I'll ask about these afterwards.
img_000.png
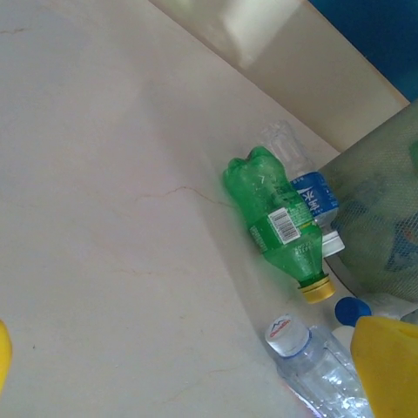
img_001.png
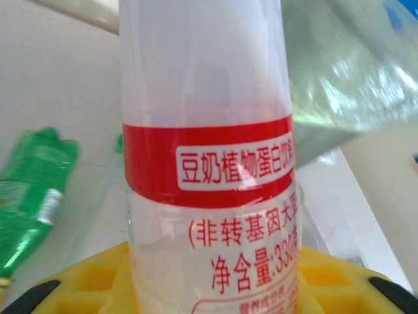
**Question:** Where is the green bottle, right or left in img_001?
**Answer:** left

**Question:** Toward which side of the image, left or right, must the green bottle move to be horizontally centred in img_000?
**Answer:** left

